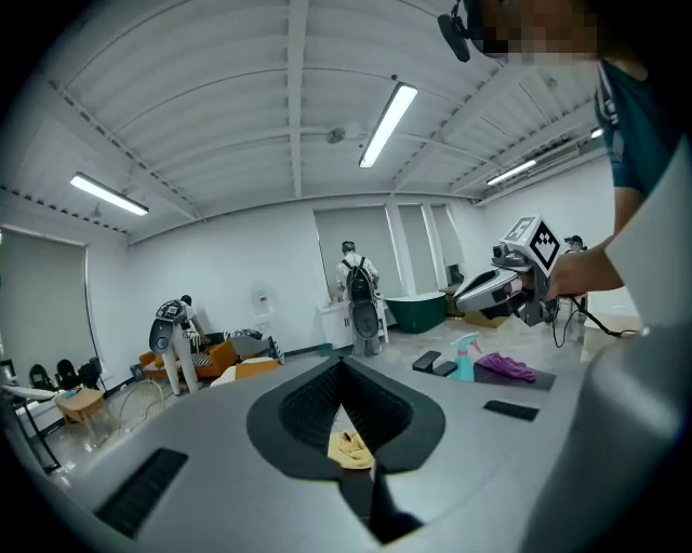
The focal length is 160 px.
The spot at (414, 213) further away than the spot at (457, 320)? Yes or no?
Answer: yes
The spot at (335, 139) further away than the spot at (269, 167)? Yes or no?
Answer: no
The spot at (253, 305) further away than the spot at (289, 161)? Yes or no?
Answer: yes
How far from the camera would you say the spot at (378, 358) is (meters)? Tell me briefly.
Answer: 2.23 m, roughly.
